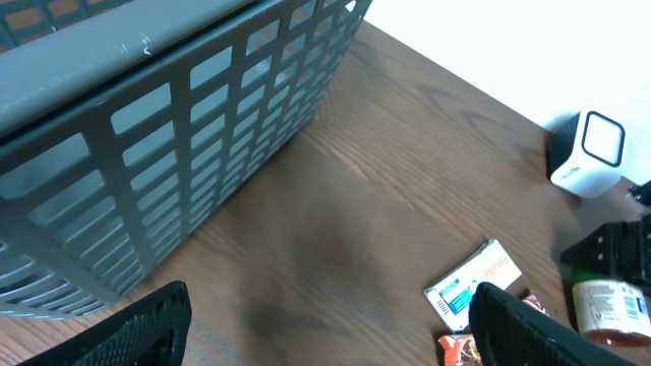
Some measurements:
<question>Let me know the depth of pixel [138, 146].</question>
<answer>14.6 centimeters</answer>
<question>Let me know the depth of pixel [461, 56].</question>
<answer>60.8 centimeters</answer>
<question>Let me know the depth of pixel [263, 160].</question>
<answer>37.1 centimeters</answer>
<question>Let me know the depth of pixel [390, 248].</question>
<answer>39.5 centimeters</answer>
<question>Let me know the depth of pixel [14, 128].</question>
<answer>6.8 centimeters</answer>
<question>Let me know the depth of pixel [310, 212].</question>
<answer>38.9 centimeters</answer>
